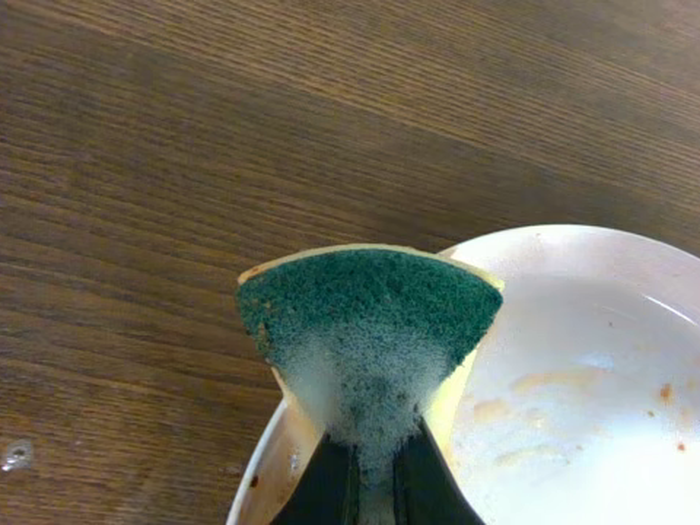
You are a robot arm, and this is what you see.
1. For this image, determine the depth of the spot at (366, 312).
Somewhere near 8.4 centimetres.
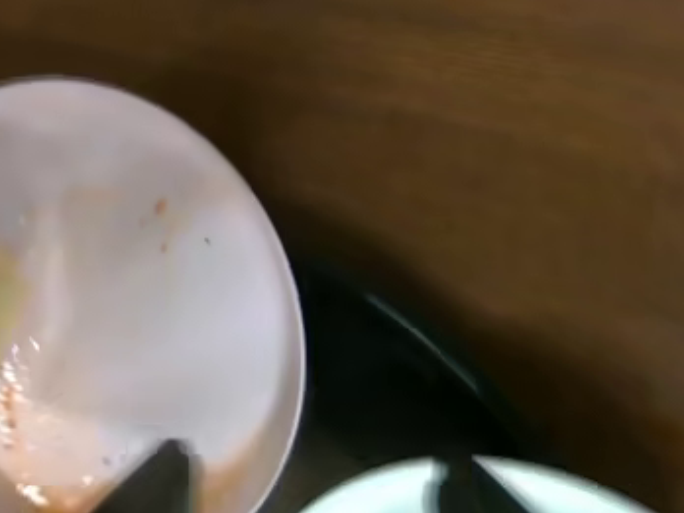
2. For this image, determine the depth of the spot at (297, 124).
Somewhere near 25.6 centimetres.
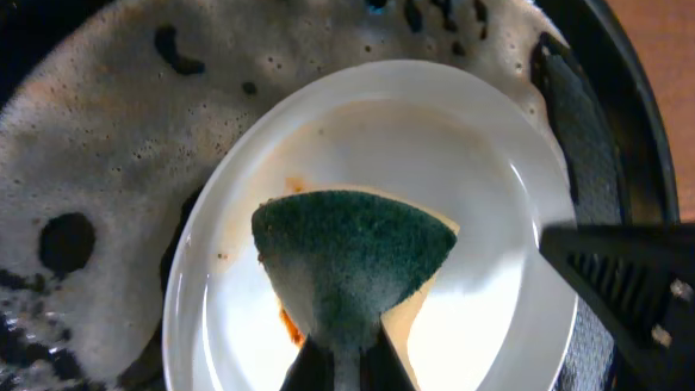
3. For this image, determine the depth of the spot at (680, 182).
Somewhere near 26.9 centimetres.
